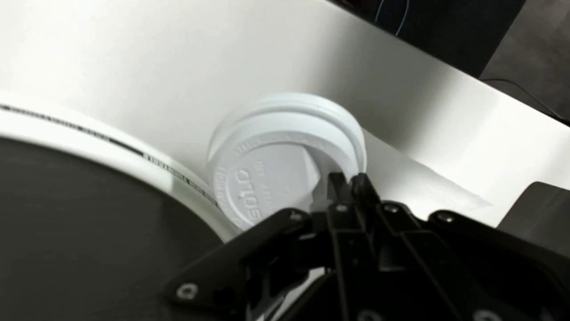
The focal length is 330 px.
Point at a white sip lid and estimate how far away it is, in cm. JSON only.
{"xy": [286, 141], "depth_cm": 13.9}
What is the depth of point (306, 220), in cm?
12.0
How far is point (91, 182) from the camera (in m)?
0.206
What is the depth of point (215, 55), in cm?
20.9
